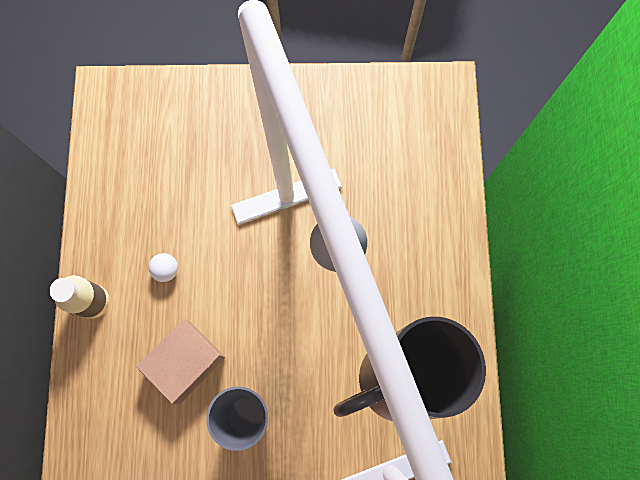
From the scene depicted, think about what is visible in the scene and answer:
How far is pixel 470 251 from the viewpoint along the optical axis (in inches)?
35.98

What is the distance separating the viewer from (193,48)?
1859 millimetres

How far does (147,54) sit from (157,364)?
1.28 metres

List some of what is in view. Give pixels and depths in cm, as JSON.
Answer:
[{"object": "mug", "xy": [433, 368], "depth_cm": 53.6}, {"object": "ball", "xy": [163, 267], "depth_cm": 87.1}]

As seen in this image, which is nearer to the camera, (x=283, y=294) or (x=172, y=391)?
(x=172, y=391)

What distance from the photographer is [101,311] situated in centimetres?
88.2

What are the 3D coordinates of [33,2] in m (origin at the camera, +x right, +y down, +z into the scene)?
(-0.852, -0.706, 1.896)

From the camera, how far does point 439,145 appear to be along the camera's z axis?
0.95 m

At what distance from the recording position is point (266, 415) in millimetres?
771

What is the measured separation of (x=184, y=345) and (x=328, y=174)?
18.62 inches

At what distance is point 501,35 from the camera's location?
6.118 feet

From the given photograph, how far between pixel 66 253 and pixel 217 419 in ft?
1.09

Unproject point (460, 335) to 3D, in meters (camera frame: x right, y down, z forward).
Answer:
(0.102, 0.069, 0.461)

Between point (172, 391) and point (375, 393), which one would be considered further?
point (172, 391)

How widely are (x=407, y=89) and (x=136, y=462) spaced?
659mm

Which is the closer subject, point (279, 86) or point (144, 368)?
point (279, 86)

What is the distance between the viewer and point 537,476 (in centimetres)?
122.6

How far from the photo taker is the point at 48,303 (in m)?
1.42
